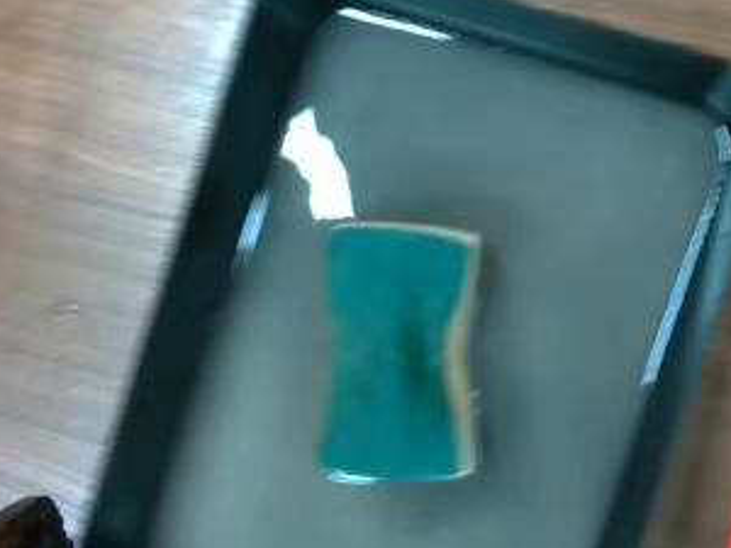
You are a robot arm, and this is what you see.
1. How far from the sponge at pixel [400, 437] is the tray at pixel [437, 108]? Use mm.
126 mm
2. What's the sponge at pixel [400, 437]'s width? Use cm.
4.7 cm
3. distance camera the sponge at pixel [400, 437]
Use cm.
27.6 cm
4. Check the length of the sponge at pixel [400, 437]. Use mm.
89 mm
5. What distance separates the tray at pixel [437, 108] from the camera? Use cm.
31.0 cm
